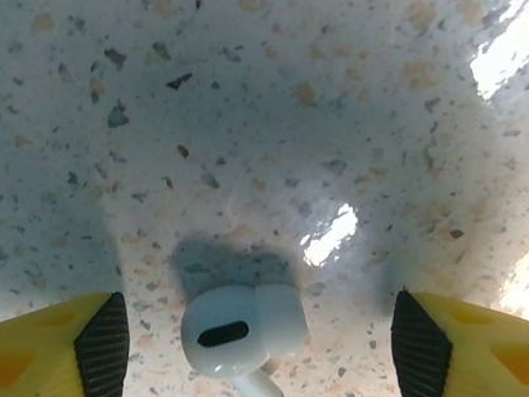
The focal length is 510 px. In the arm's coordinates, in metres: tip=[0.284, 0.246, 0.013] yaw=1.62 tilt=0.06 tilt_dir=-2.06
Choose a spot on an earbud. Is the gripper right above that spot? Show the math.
Earbud: pixel (236, 326)
Where the gripper would land: (261, 318)
Offset right in the picture ≈ -0.004 m
Offset up in the picture ≈ 0.005 m
Picture right, in the arm's axes = (cos(yaw), sin(yaw)) = (cos(1.62), sin(1.62)) = (-0.049, 0.999)
Picture up, in the arm's axes = (-sin(yaw), cos(yaw)) = (-0.999, -0.049)
Move = offset right · picture right + offset up · picture up = -0.004 · (-0.049, 0.999) + 0.005 · (-0.999, -0.049) = (-0.005, -0.004) m
New position = tip + move = (0.284, 0.246) + (-0.005, -0.004) = (0.279, 0.242) m
Length of the move = √((-0.005)² + (-0.004)²) = 0.006 m
Lined up (within 0.02 m)? 0.006 < 0.02, so yes
